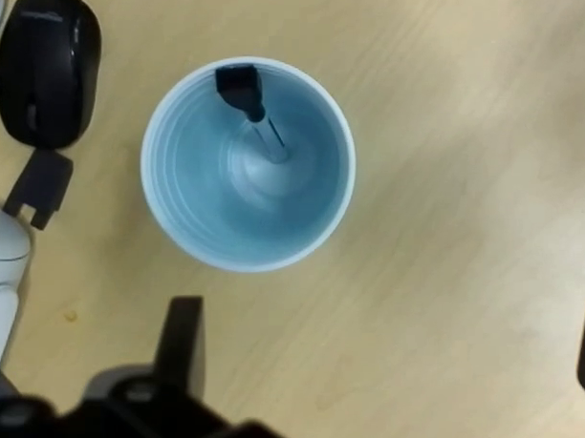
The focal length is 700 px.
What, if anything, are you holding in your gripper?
Nothing
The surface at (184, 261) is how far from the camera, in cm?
44.4 cm
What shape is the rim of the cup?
Round
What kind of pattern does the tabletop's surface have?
Light wood grain
